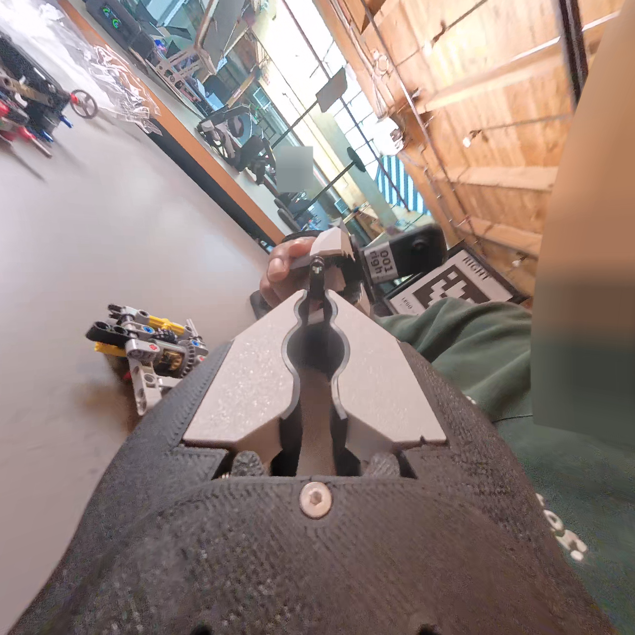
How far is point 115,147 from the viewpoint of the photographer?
1.208 ft

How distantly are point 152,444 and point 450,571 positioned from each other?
0.064 meters

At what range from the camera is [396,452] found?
0.063m

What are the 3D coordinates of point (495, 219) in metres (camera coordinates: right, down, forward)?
(3.105, -1.709, 4.644)

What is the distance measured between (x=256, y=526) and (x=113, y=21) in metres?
0.936

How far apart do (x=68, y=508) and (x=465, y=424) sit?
0.144 m

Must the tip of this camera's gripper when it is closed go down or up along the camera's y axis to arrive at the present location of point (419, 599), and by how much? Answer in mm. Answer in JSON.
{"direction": "down", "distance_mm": 56}

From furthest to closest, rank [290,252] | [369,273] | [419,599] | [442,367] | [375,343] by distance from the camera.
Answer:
[442,367]
[369,273]
[290,252]
[375,343]
[419,599]

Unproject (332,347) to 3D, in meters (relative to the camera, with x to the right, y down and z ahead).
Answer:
(0.006, 0.012, 0.106)

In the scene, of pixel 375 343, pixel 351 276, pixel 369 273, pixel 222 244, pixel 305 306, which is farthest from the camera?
pixel 222 244

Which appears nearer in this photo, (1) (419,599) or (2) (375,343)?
(1) (419,599)

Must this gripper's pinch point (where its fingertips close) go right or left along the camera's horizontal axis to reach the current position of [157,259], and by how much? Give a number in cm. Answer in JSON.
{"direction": "left", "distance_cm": 15.8}

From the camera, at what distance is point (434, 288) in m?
0.815

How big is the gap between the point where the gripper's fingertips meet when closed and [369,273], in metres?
0.163

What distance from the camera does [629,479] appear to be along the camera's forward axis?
0.593ft

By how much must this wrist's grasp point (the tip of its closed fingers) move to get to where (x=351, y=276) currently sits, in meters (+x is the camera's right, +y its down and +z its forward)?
(0.033, -0.025, 0.106)

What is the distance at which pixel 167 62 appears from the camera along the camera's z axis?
0.874 metres

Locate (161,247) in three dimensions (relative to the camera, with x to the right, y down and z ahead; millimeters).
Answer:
(-167, -75, 285)

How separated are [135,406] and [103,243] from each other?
0.148 metres

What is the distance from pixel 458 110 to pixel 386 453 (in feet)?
16.777

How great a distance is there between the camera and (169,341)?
17.7 cm

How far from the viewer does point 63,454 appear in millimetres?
111

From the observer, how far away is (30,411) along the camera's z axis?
0.111 m

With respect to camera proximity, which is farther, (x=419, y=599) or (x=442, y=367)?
(x=442, y=367)

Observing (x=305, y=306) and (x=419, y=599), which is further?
(x=305, y=306)

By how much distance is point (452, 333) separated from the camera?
0.377 meters
